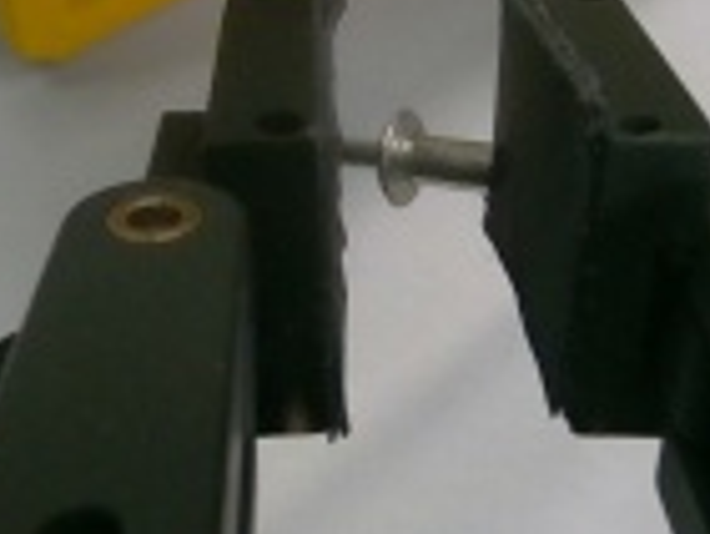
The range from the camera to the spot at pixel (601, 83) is 92 mm.
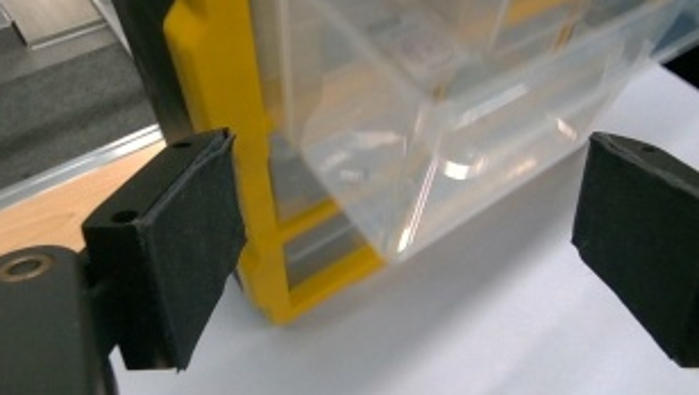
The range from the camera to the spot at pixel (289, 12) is 147 mm.
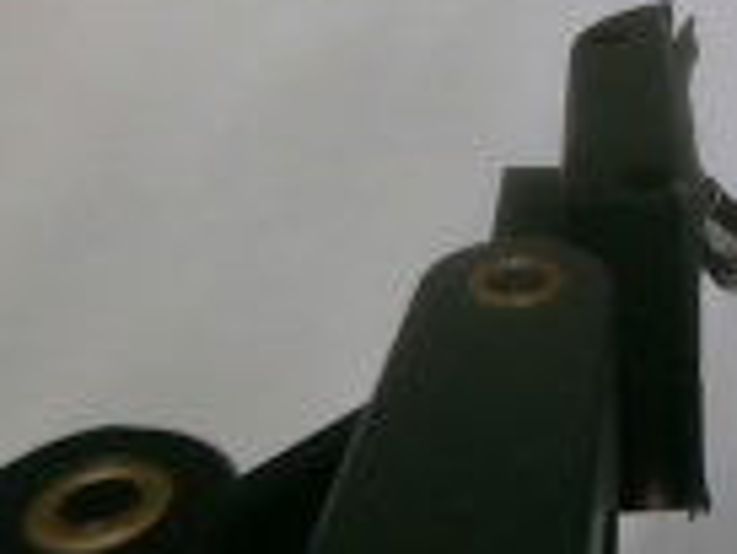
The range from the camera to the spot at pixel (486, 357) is 73 mm.
